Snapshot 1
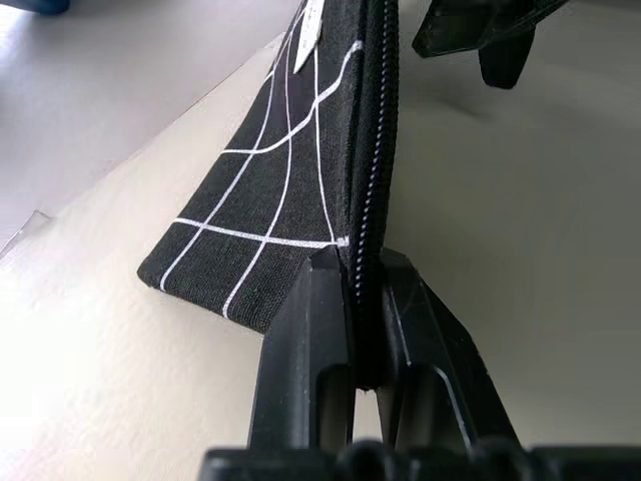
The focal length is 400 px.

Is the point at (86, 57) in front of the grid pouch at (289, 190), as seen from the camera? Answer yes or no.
no
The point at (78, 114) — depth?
approx. 223 mm
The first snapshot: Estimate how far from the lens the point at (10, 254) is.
approx. 187 mm
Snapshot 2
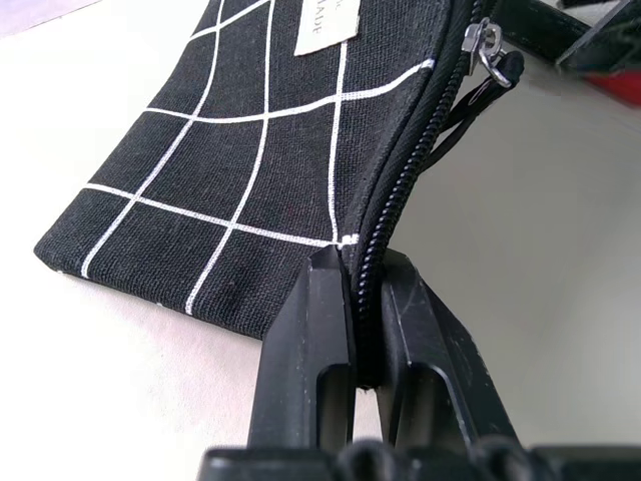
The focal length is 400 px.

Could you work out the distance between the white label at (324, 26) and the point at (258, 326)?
approx. 98 mm
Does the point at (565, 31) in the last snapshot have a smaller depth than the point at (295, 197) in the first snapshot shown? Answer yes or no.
no
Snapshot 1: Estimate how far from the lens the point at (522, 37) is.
approx. 132 mm
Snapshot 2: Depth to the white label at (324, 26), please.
approx. 128 mm
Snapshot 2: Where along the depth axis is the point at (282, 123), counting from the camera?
approx. 133 mm
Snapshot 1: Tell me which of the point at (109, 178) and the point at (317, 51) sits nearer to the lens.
the point at (317, 51)
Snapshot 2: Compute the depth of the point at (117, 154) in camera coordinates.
approx. 147 mm
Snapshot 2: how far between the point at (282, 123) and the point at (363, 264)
approx. 76 mm
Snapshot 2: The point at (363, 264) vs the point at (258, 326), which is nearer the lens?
the point at (363, 264)
